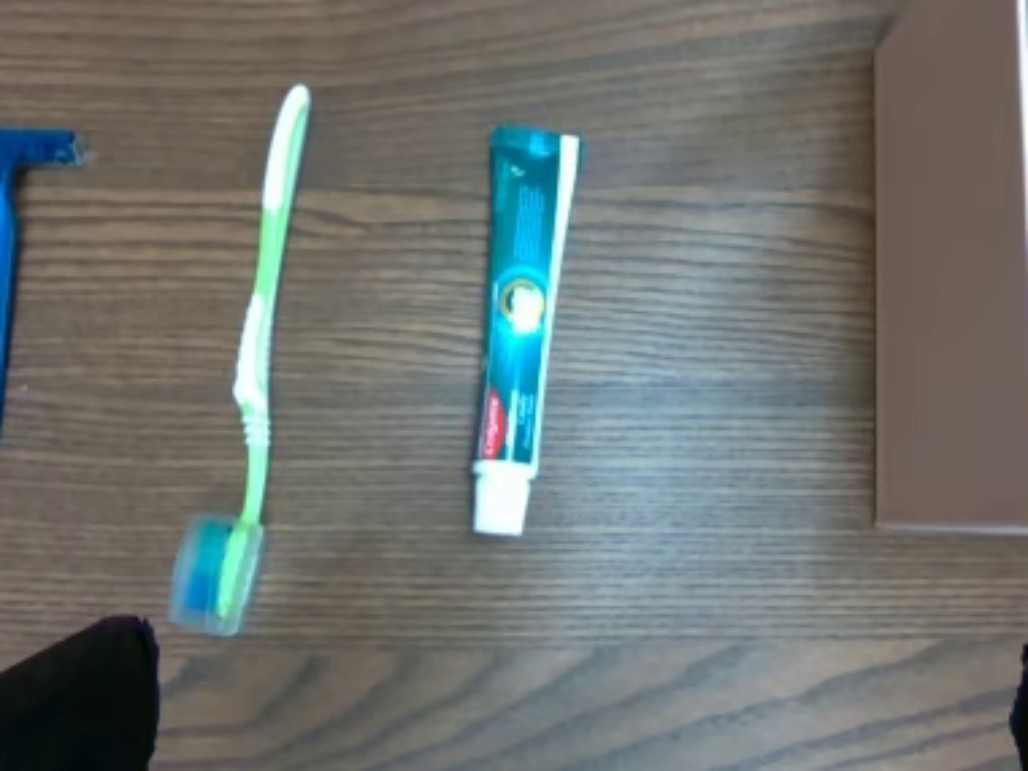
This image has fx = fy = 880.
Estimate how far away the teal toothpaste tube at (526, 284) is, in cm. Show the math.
Real size ~ 14.5 cm
Endpoints: (514, 535), (535, 130)
Apparent size = sqrt((535 - 514)**2 + (535 - 130)**2) = 406 px
Depth = focal length * real size / apparent size = 880 * 14.5 / 406 = 31.4 cm
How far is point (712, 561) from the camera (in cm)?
30.2
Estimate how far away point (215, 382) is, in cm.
30.1
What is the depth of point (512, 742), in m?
0.286
